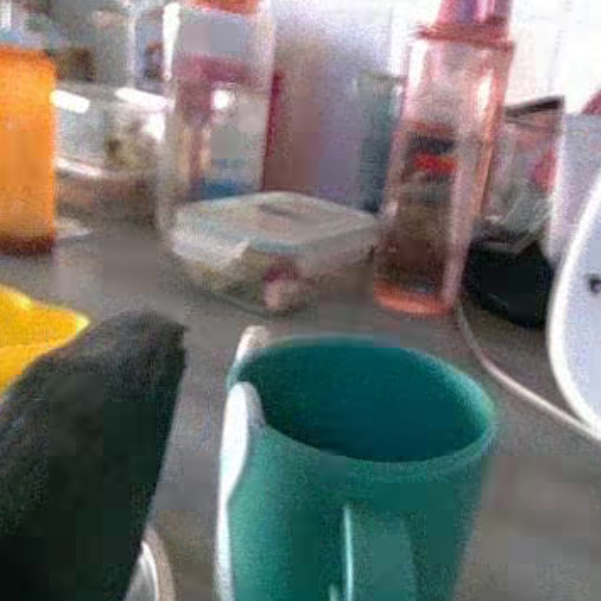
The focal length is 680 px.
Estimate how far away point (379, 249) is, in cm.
54.6
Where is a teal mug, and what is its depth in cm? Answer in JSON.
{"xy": [370, 485], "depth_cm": 16.1}
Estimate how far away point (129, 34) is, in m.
0.759
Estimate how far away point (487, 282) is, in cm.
54.6
